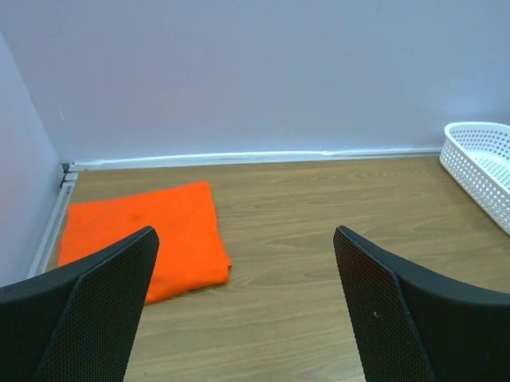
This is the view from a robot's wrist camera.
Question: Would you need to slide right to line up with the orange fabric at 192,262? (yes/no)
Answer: no

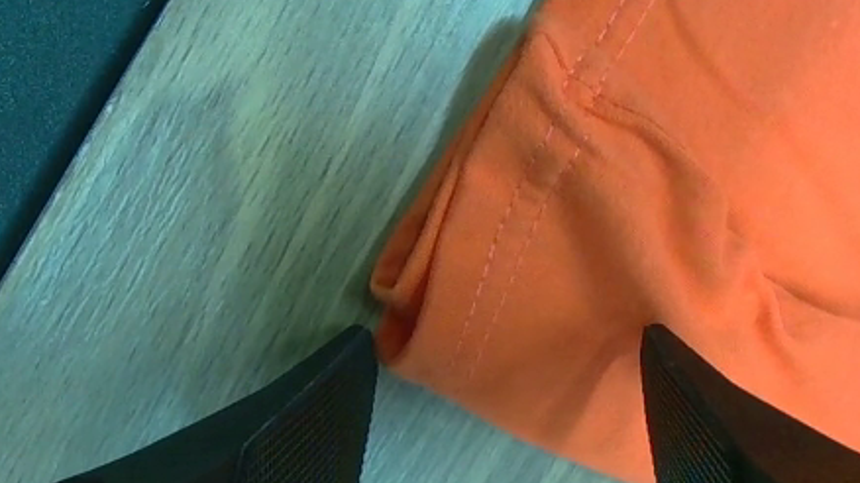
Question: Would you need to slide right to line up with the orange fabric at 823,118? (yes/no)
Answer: yes

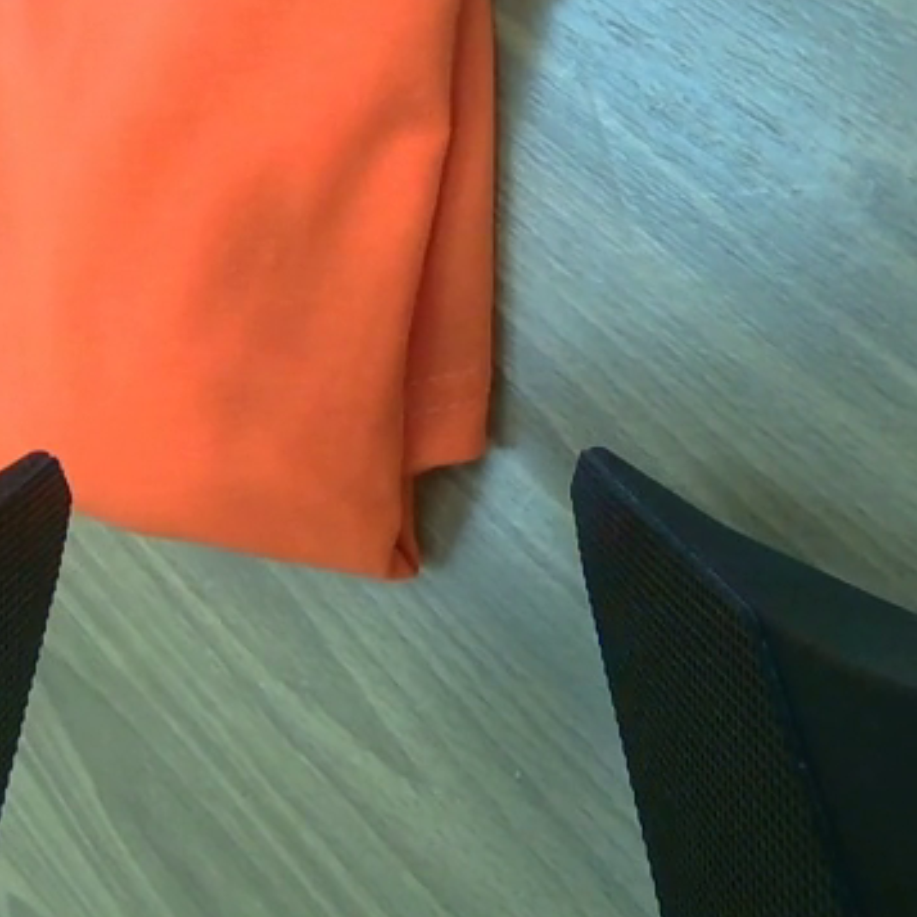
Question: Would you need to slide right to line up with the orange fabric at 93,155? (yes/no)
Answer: no

